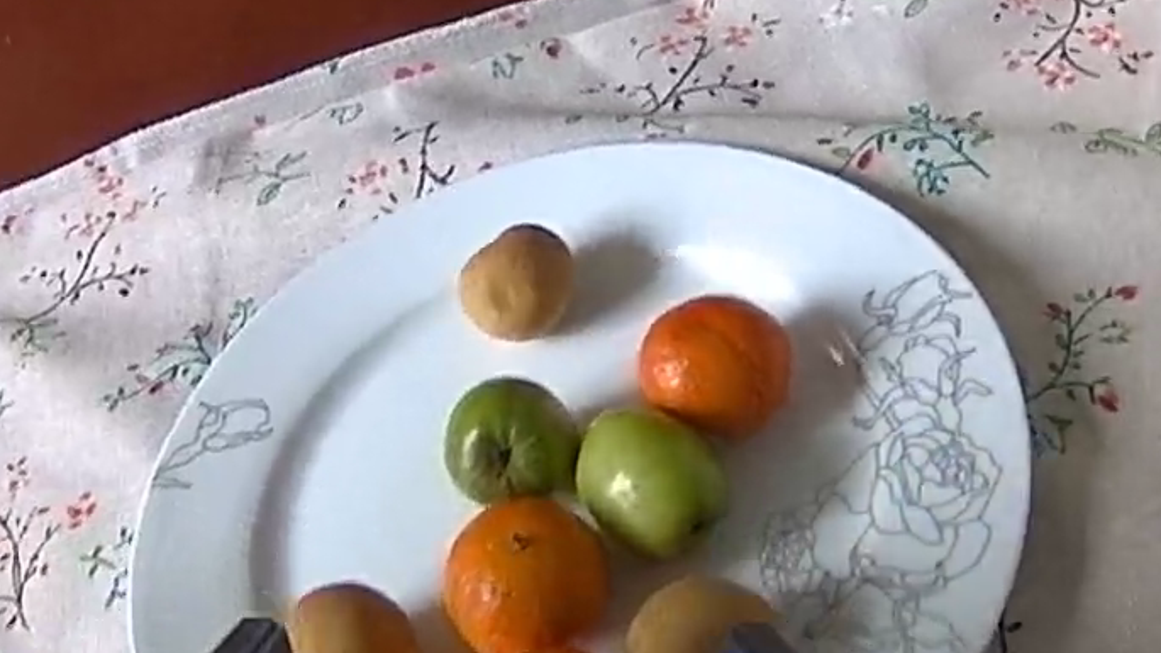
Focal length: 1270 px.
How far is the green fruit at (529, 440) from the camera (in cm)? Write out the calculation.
Real size ≈ 2.8 cm
Opposite edges: (444, 440), (580, 440)
Size in the image = 580 − 444 = 136 px
Depth = focal length × real size / size in the image = 1270 × 2.8 / 136 = 26.1 cm
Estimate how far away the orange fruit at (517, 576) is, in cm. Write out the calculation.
Real size ≈ 3.3 cm
Opposite edges: (443, 599), (603, 551)
Size in the image = √((603 − 443)² + (599 − 551)²) = 167 px
Depth = focal length × real size / size in the image = 1270 × 3.3 / 167 = 25.1 cm
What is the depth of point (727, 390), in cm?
25.8
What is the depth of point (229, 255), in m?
0.38
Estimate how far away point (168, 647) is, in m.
0.27
